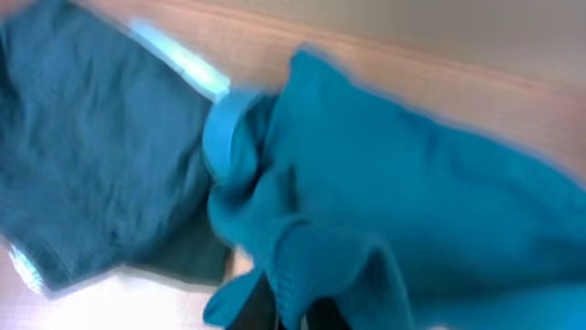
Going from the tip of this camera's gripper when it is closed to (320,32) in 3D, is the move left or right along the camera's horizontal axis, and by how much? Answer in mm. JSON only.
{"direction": "right", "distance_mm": 43}

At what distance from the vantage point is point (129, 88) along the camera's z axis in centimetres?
33.0

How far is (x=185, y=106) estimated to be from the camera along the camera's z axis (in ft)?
1.043

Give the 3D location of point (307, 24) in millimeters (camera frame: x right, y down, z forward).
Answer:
(21, -223, 469)

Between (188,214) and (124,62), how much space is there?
0.613 ft

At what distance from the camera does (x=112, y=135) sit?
319mm

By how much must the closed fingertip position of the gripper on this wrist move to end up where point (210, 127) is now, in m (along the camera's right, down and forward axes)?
(-0.085, -0.072, 0.210)

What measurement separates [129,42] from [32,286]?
1.067 ft

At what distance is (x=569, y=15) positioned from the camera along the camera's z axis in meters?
0.368

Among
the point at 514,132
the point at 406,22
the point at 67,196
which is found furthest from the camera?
the point at 514,132

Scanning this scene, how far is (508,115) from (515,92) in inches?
1.82

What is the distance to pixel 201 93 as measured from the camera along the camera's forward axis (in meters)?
0.339

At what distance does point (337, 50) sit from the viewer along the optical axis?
0.475 m

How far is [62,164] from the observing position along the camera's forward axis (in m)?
0.304

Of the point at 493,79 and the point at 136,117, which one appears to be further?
the point at 493,79

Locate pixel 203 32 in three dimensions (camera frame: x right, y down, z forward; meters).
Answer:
(-0.138, -0.203, 0.451)

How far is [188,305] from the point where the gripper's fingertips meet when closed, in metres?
0.358

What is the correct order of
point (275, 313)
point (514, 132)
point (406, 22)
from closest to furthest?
point (275, 313) → point (406, 22) → point (514, 132)

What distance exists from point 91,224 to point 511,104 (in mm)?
630

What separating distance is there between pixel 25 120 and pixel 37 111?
1.5 cm

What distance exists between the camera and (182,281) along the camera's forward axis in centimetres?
37.4

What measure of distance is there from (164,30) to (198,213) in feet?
0.930

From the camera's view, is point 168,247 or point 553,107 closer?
point 168,247

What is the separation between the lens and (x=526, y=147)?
493 millimetres

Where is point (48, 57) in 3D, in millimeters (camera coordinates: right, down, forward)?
(-266, -117, 318)

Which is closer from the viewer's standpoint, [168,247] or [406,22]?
[168,247]

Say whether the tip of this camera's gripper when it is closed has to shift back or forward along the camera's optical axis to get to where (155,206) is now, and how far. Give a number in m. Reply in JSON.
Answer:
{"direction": "forward", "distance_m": 0.202}
